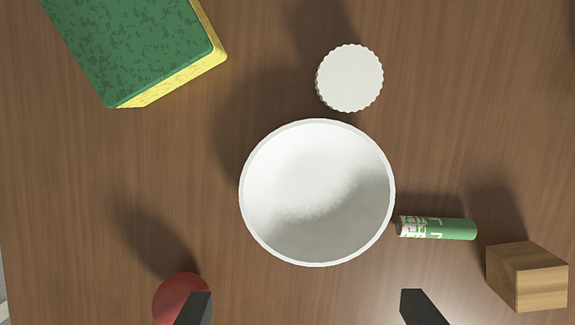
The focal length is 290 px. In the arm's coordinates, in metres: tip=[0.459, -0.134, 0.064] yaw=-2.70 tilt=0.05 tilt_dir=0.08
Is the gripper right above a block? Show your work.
Block: pixel (527, 276)
Spot straight below the gripper: (303, 224)
Error right in the image ≈ 0.140 m
Error up in the image ≈ -0.021 m
Image right, in the arm's axes = (cos(yaw), sin(yaw)) = (cos(-2.70), sin(-2.70)) = (-0.904, -0.427)
Image up, in the arm's axes = (-sin(yaw), cos(yaw)) = (0.427, -0.904)
Move = error right × image right + error up × image up = 0.140 × (-0.904, -0.427) + (-0.021) × (0.427, -0.904) = (-0.136, -0.041) m
Goal = tip + move = (0.459, -0.134) + (-0.136, -0.041) = (0.323, -0.175) m
Length of the move = √((-0.136)² + (-0.041)²) = 0.142 m
Lined up (within 0.02 m)? 0.142 ≥ 0.02, so no
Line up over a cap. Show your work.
Cap: pixel (349, 78)
Spot straight below the gripper: (303, 224)
Error right in the image ≈ 0.026 m
Error up in the image ≈ 0.099 m
Image right, in the arm's axes = (cos(yaw), sin(yaw)) = (cos(-2.70), sin(-2.70)) = (-0.904, -0.427)
Image up, in the arm's axes = (-sin(yaw), cos(yaw)) = (0.427, -0.904)
Move = error right × image right + error up × image up = 0.026 × (-0.904, -0.427) + 0.099 × (0.427, -0.904) = (0.019, -0.101) m
Goal = tip + move = (0.459, -0.134) + (0.019, -0.101) = (0.478, -0.235) m
Length of the move = √(0.019² + (-0.101)²) = 0.103 m
Lined up before moving (within 0.02 m)? 0.103 ≥ 0.02, so no
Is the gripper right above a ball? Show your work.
Ball: pixel (175, 296)
Spot straight below the gripper: (303, 224)
Error right in the image ≈ -0.084 m
Error up in the image ≈ -0.038 m
Image right, in the arm's axes = (cos(yaw), sin(yaw)) = (cos(-2.70), sin(-2.70)) = (-0.904, -0.427)
Image up, in the arm's axes = (-sin(yaw), cos(yaw)) = (0.427, -0.904)
Move = error right × image right + error up × image up = -0.084 × (-0.904, -0.427) + (-0.038) × (0.427, -0.904) = (0.060, 0.070) m
Goal = tip + move = (0.459, -0.134) + (0.060, 0.070) = (0.519, -0.064) m
Length of the move = √(0.060² + 0.070²) = 0.092 m
Lined up (within 0.02 m)? 0.092 ≥ 0.02, so no
